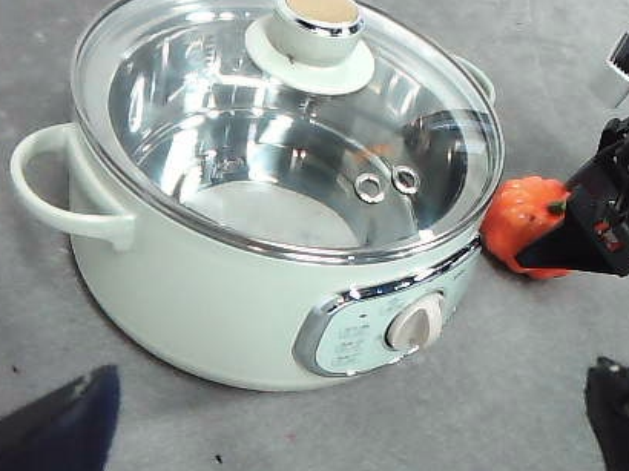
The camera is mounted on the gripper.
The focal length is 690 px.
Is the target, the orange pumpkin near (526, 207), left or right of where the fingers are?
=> right
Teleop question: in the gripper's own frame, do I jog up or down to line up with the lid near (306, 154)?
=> down
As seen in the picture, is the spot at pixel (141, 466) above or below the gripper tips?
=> below
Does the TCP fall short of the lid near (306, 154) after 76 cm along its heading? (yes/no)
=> no
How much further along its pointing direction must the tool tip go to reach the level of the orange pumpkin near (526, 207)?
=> 369 mm
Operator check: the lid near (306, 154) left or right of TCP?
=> left
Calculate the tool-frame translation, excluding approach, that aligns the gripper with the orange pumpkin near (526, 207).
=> 124 mm right / 81 mm down
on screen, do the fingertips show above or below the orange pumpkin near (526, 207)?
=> below
